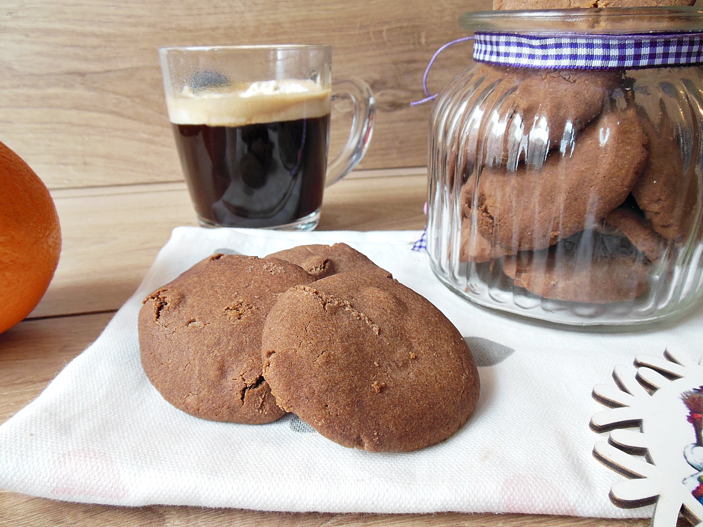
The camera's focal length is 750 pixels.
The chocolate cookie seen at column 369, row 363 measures 6.9 centimetres across.
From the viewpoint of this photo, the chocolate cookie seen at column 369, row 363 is 23.3 centimetres away.
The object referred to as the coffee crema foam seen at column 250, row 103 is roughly 7.4 centimetres long.
